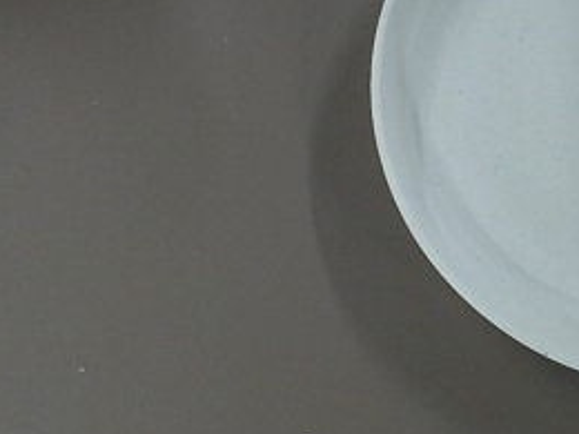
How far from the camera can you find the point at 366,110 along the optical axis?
37.6 cm

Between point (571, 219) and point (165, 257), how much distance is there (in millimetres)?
144

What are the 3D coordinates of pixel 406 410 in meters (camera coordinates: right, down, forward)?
(0.041, 0.068, 0.358)

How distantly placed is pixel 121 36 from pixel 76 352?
0.115 meters

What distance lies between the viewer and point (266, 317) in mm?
363

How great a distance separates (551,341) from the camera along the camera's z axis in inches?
13.65

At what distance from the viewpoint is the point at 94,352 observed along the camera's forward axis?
361 millimetres

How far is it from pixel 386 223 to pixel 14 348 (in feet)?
0.452

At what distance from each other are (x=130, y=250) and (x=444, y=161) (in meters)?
0.116

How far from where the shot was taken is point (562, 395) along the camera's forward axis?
0.359 m

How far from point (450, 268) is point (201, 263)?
0.286 feet

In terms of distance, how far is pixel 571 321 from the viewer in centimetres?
35.6

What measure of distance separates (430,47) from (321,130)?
0.049 meters

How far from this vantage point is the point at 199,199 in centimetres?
37.0

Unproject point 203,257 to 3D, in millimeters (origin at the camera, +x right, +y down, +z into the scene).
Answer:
(-30, 14, 367)

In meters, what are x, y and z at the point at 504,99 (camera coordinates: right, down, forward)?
(0.077, -0.042, 0.374)

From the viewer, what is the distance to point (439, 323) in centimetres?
36.3

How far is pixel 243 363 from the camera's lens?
0.361 m
